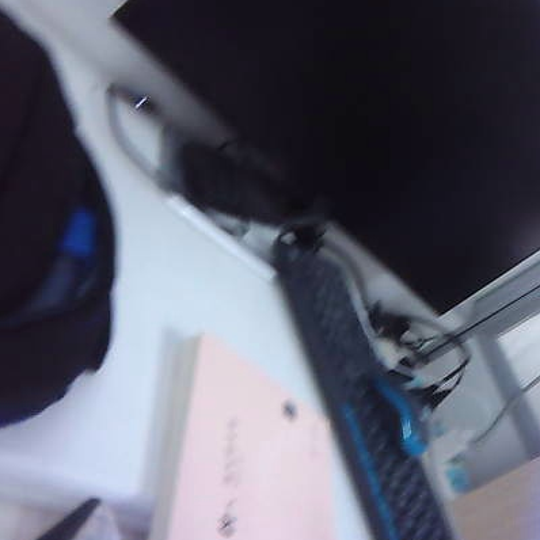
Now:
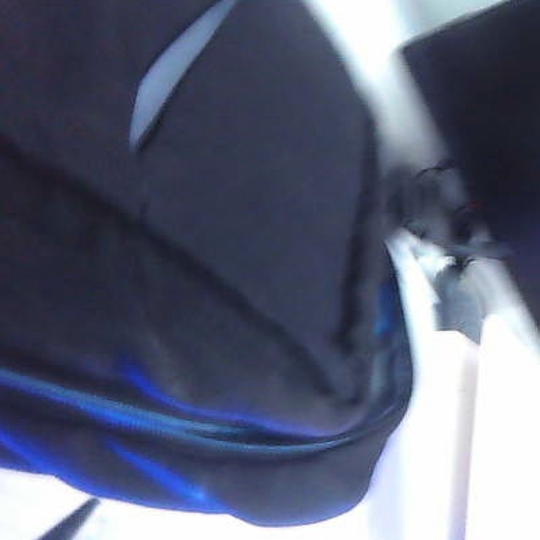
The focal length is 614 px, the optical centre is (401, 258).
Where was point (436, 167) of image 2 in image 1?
[238, 143]
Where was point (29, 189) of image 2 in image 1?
out of view
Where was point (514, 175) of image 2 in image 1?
[304, 121]
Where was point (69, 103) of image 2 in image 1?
out of view
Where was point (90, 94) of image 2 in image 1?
out of view
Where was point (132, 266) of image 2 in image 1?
out of view
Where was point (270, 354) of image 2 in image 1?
out of view
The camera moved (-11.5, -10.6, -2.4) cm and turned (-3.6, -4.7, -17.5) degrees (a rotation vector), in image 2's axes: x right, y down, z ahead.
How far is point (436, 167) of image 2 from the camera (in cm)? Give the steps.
In image 1: (238, 143)
Lens distortion: small
Without the rotation = (238, 143) rotated by (3.6, 4.7, 17.5) degrees = (336, 69)
Parallax in x = 336 - 436 = -100 px
Pixels from centre = 336 - 401 = -65 px
Depth = (focal length * move right - pixels from centre * move ahead) / parallax = (614 * (-11.5) - (-65) * (-2.4)) / (-100) = (-7061 - 156) / (-100) = -7217 / (-100) = 72.2 cm
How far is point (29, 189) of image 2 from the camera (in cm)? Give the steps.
In image 1: out of view, so can't triangulate
Depth ~ 15.5 cm
